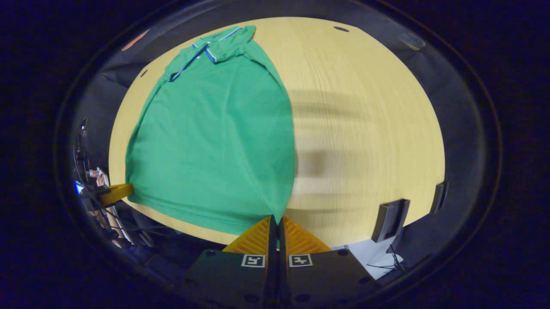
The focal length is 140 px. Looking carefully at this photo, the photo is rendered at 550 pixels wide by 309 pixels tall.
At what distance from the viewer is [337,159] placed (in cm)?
16.1

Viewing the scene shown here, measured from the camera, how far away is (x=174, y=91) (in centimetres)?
19.8

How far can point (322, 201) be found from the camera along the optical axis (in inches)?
6.27

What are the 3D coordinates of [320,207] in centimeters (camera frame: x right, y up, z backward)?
(5.7, -7.1, -15.9)

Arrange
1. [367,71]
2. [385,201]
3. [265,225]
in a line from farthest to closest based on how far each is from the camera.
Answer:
[367,71] > [385,201] > [265,225]

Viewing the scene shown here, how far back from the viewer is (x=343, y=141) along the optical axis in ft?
0.532

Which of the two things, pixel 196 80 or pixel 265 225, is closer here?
pixel 265 225

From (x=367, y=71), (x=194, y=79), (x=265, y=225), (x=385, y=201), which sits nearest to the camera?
(x=265, y=225)

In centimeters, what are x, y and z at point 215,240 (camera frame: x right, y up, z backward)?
(-9.6, -14.6, -16.6)

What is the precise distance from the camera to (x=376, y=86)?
162mm

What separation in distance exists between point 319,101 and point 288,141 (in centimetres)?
8.1

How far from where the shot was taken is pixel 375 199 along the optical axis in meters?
0.149

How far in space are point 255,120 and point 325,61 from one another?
188 millimetres

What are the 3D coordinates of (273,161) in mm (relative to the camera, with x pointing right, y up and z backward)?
(-3, -4, -168)

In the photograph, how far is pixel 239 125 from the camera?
0.577ft

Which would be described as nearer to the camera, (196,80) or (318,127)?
(318,127)

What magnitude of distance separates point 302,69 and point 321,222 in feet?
0.870

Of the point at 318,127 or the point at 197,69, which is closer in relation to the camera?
the point at 318,127

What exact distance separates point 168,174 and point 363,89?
0.363 m

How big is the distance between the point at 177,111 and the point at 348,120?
0.935ft

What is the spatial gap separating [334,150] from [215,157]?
0.157 m

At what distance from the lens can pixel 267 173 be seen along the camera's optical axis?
167 millimetres

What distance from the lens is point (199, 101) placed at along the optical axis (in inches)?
7.47
